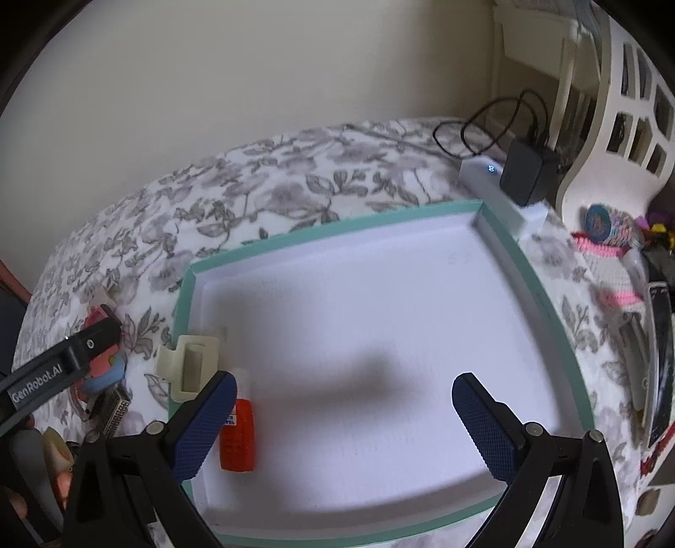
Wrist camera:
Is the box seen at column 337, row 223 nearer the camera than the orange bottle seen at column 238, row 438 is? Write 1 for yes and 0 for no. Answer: 0
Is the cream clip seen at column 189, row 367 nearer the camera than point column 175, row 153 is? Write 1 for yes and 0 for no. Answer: 1
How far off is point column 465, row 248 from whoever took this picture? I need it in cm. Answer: 21.7 cm from the camera.
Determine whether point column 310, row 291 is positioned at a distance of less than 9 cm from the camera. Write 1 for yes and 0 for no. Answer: 0
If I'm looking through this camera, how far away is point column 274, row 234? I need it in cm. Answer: Its depth is about 25.6 cm.
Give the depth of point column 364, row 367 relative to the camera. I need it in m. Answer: It's roughly 0.175 m from the lens.
